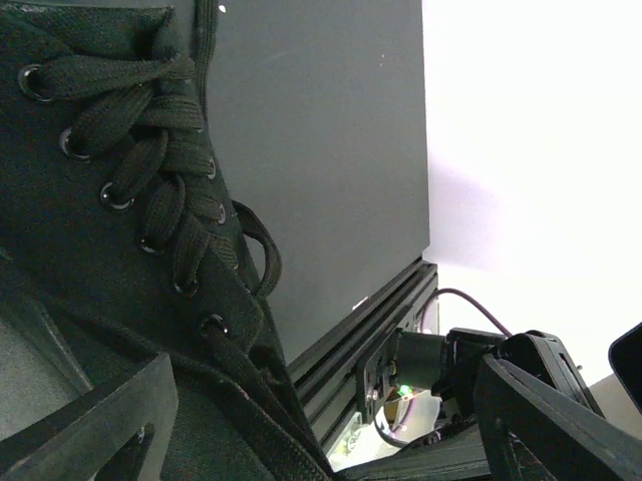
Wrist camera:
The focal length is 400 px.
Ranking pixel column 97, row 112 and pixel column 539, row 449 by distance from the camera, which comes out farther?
Pixel column 97, row 112
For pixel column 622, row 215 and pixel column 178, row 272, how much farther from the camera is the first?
0.472 m
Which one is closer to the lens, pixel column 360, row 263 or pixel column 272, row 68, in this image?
Pixel column 272, row 68
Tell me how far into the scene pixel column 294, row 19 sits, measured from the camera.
0.280 m
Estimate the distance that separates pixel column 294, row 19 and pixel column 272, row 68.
0.053 m
